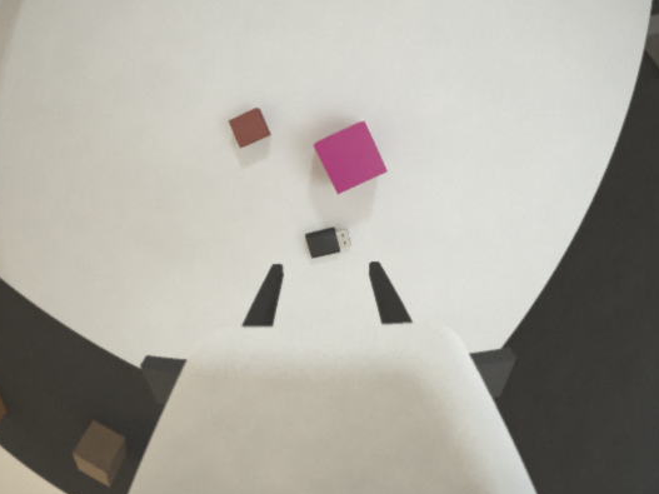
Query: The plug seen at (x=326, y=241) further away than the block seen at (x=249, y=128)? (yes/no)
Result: yes
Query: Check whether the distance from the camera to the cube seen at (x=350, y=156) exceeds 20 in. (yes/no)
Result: no
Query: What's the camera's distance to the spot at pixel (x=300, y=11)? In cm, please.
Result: ~18.7 cm
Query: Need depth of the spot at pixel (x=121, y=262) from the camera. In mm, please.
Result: ~260 mm
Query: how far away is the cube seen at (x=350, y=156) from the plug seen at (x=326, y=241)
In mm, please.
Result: ~72 mm
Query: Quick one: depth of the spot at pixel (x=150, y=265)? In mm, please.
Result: ~260 mm
